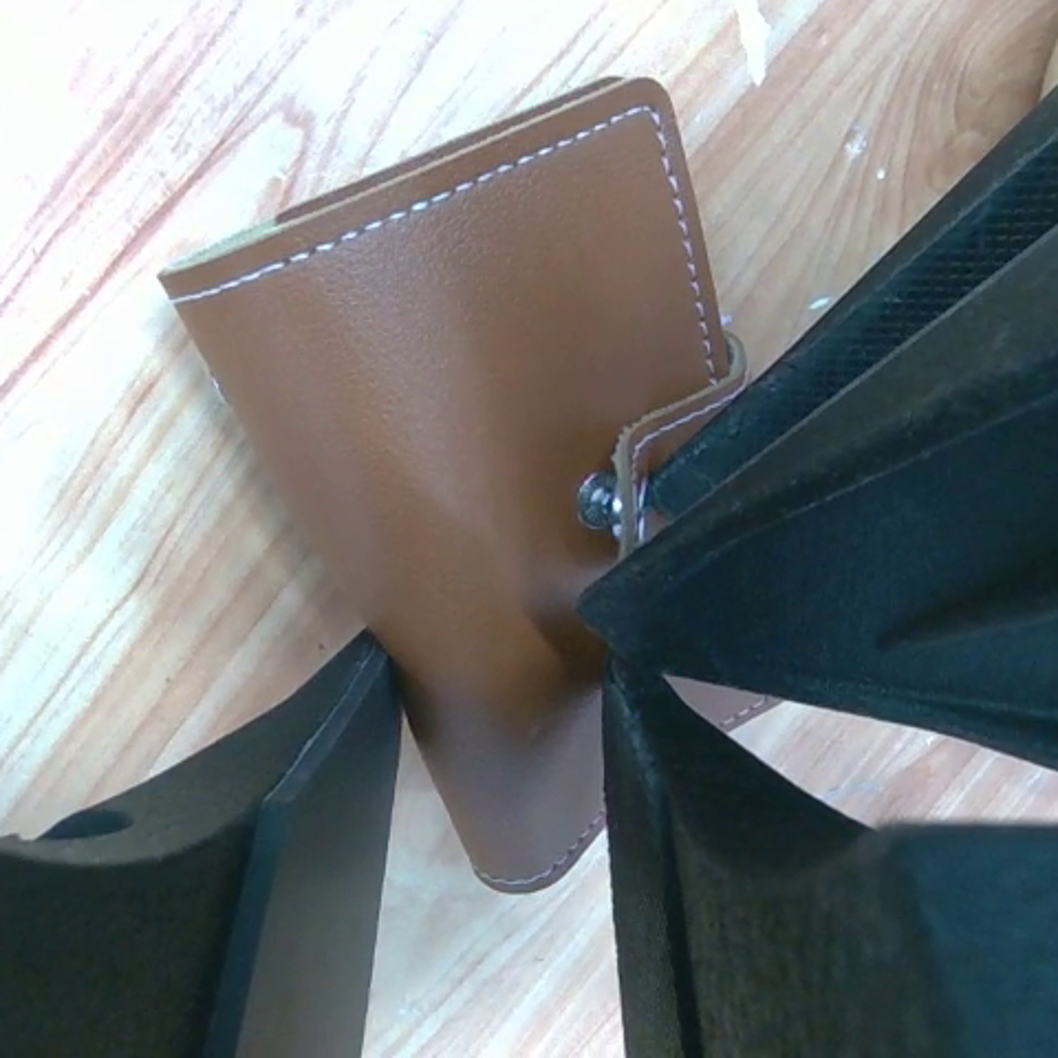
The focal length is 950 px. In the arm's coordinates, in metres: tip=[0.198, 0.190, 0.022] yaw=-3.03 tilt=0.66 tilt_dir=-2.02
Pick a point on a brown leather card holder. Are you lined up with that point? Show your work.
Brown leather card holder: at (455, 329)
Where the gripper would land if it went straight down: (495, 647)
Gap right in the picture ~ -0.011 m
Gap up in the picture ~ 0.052 m
Picture right, in the arm's axes = (cos(yaw), sin(yaw)) = (cos(-3.03), sin(-3.03)) = (-0.994, -0.111)
Picture up, in the arm's axes = (-sin(yaw), cos(yaw)) = (0.111, -0.994)
Move = gap right * picture right + gap up * picture up = -0.011 * (-0.994, -0.111) + 0.052 * (0.111, -0.994) = (0.017, -0.050) m
Target = tip + move = (0.198, 0.190) + (0.017, -0.050) = (0.215, 0.140) m
Length of the move = sqrt(0.017**2 + (-0.050)**2) = 0.053 m
Lined up (within 0.02 m)? 0.053 >= 0.02, so no
